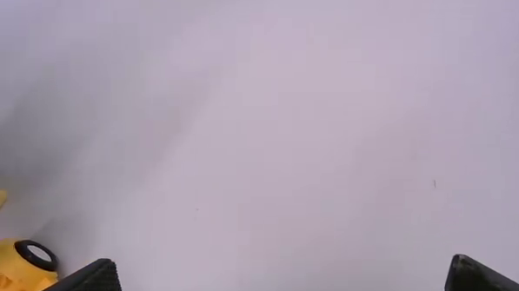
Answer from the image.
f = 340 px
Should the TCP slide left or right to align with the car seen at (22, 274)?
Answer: left
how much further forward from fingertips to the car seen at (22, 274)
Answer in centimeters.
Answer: 7.4
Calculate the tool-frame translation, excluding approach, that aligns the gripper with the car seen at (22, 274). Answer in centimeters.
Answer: left: 15.0 / down: 7.6
